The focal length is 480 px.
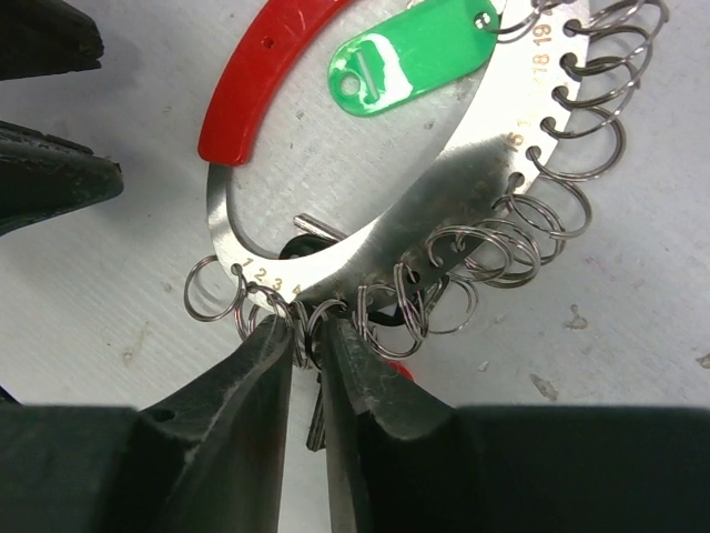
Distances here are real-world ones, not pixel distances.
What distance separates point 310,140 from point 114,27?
77mm

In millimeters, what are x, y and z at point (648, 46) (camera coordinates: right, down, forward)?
(76, -57, 131)

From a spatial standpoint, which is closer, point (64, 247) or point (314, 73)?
point (314, 73)

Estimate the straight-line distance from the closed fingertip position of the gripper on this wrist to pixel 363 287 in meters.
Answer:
0.022

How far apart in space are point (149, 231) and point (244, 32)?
7.5cm

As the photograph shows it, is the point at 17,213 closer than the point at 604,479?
No

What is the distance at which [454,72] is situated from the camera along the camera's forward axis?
13.7 cm

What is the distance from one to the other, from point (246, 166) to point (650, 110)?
0.383ft

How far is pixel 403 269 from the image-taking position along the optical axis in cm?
15.1

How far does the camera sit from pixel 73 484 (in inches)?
1.15

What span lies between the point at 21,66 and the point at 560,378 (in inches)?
7.22

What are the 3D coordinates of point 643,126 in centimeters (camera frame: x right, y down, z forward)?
(7.7, -3.8, 13.5)

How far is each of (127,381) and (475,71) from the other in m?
0.167

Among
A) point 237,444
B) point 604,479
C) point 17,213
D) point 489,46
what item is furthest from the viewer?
point 489,46

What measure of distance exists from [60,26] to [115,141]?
0.046 metres

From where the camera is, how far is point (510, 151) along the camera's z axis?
13.8 cm

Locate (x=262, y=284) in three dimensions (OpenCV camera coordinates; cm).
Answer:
(-3.1, 0.6, 16.1)

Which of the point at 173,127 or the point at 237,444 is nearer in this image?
the point at 237,444

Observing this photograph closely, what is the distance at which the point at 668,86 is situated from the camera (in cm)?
13.2

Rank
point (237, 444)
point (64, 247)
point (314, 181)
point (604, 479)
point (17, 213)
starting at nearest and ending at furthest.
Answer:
point (604, 479)
point (237, 444)
point (17, 213)
point (314, 181)
point (64, 247)

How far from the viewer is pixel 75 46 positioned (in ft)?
0.415

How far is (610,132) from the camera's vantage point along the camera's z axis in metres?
0.137

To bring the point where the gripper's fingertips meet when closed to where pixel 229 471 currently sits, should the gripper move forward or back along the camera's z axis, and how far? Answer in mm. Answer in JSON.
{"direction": "back", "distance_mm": 99}

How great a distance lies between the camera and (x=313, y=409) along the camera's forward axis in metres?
0.174

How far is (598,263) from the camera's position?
0.477ft

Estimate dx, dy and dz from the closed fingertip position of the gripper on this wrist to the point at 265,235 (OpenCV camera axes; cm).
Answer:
(-1.5, -2.8, 1.2)

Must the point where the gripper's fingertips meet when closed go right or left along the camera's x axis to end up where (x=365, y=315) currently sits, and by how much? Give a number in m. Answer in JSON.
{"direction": "right", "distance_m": 0.019}
